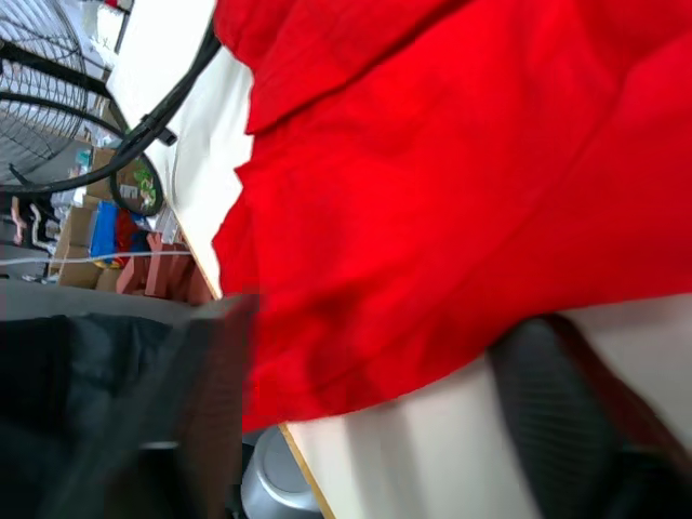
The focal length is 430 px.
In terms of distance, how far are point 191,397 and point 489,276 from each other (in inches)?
2.30

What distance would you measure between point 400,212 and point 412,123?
0.023 meters

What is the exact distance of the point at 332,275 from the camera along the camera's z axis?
11.5 cm

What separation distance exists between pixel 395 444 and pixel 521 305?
55mm

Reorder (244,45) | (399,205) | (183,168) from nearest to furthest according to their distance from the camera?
(399,205) < (244,45) < (183,168)

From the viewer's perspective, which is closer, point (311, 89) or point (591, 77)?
point (591, 77)

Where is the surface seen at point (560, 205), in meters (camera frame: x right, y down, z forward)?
(0.040, -0.009, 0.079)

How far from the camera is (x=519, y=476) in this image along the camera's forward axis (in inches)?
3.35

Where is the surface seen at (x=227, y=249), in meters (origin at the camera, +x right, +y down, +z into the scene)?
(-0.051, -0.003, 0.182)

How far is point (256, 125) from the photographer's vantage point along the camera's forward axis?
0.170 meters

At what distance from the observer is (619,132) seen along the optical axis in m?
0.078

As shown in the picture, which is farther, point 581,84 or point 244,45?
point 244,45

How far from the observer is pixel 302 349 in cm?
11.7

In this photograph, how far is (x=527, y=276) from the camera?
0.080m

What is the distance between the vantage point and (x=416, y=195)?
10.4 centimetres

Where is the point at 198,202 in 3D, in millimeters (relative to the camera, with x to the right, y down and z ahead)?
(-86, -31, 248)

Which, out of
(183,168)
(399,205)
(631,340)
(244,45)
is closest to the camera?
(631,340)

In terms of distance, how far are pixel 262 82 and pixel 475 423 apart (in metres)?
0.142

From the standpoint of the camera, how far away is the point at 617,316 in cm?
7.6

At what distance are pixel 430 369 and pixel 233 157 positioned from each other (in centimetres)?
16.8

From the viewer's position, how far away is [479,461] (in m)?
0.096
